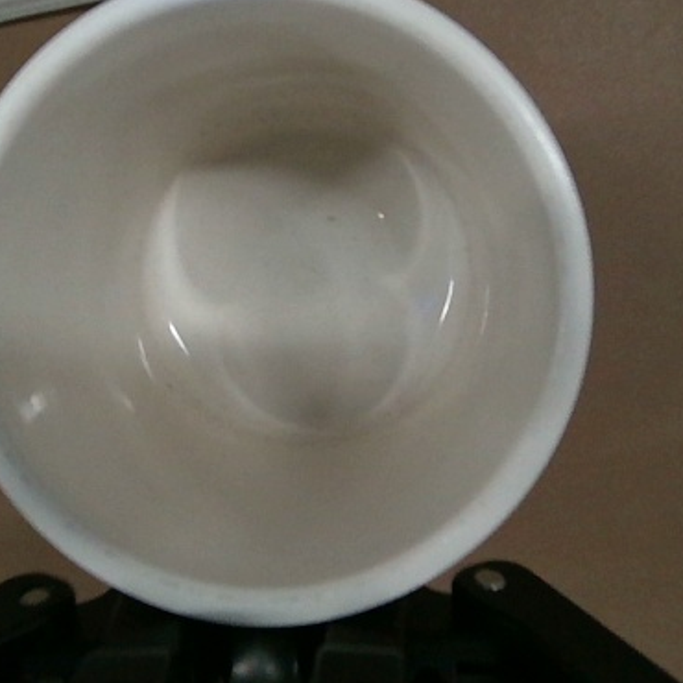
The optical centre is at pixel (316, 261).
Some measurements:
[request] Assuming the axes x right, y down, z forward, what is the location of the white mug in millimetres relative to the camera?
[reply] (-13, -1, 179)
